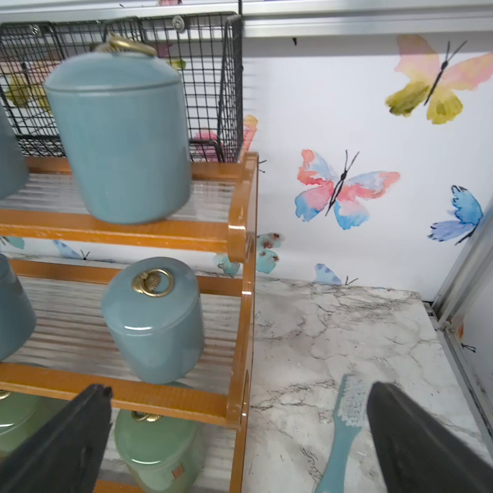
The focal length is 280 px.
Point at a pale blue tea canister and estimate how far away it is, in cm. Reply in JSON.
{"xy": [152, 310], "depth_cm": 19.5}
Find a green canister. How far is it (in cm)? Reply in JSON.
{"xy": [157, 442], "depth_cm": 24.3}
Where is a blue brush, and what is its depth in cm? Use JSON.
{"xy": [352, 396], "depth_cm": 36.5}
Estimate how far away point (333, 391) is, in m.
0.382
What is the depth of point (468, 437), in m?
0.335
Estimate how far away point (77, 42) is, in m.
0.344
